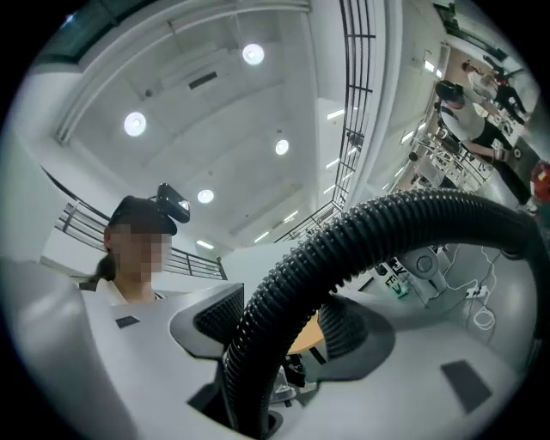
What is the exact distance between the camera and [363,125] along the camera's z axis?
2852mm

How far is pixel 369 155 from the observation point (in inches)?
118.60

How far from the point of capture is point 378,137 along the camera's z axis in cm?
242.5
